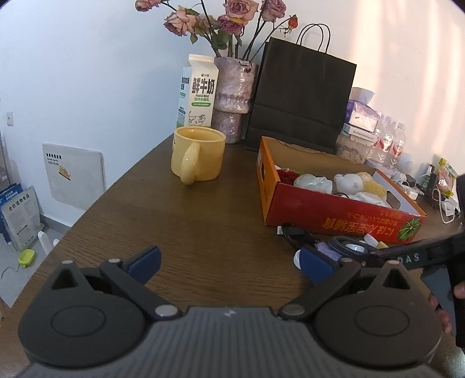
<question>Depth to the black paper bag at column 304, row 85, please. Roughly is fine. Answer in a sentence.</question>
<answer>In camera coordinates, the black paper bag at column 304, row 85 has a depth of 0.51 m.</answer>
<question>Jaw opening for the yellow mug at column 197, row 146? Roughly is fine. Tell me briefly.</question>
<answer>The yellow mug at column 197, row 146 measures 0.09 m across.</answer>
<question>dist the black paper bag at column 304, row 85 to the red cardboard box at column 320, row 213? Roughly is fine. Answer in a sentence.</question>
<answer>A string stretched from the black paper bag at column 304, row 85 to the red cardboard box at column 320, row 213 would measure 0.39 m.</answer>
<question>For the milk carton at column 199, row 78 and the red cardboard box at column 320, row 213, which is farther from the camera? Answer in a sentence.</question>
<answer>Comparing how far the milk carton at column 199, row 78 and the red cardboard box at column 320, row 213 are from the camera, the farther is the milk carton.</answer>
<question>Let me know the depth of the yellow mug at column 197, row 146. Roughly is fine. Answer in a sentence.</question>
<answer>The camera is separated from the yellow mug at column 197, row 146 by 0.34 m.</answer>
